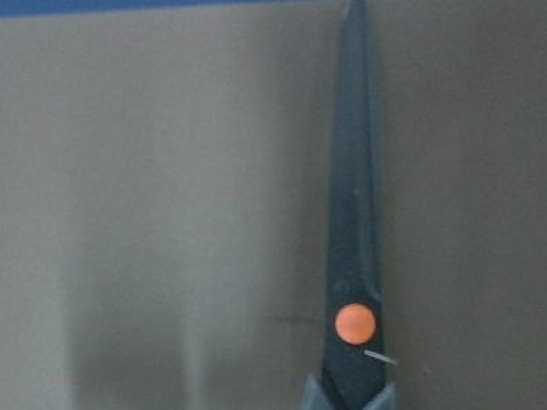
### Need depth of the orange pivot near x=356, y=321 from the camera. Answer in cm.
17

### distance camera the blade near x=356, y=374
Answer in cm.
17

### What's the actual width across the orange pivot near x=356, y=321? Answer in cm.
1

